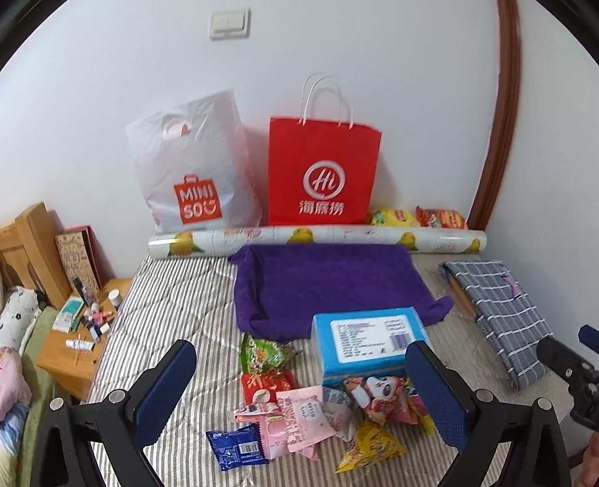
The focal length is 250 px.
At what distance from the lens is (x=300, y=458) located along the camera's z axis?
0.208 metres

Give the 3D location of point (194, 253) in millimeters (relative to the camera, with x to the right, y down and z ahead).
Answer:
(-217, 17, 490)

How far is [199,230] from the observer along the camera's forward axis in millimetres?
492

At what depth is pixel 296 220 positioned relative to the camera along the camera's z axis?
0.553m

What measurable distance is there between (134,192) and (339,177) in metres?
0.528

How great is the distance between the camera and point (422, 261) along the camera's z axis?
56.4 centimetres

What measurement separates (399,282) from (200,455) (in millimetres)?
452

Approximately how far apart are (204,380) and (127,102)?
629 millimetres

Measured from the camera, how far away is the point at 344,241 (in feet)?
1.719

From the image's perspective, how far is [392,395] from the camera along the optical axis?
23.5 cm

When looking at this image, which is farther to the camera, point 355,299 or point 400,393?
point 355,299

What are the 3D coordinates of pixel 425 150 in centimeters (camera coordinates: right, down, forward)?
(35.0, -27.0, 61.0)

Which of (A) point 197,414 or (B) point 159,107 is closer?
(A) point 197,414

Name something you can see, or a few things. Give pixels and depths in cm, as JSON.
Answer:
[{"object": "fuzzy purple towel", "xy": [326, 284], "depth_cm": 46.3}, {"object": "boxy blue carton", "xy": [366, 342], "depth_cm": 29.1}]

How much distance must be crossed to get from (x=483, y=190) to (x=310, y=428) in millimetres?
845

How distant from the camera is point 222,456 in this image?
19.2 cm

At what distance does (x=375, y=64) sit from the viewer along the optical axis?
0.475m

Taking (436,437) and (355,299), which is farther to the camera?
(355,299)
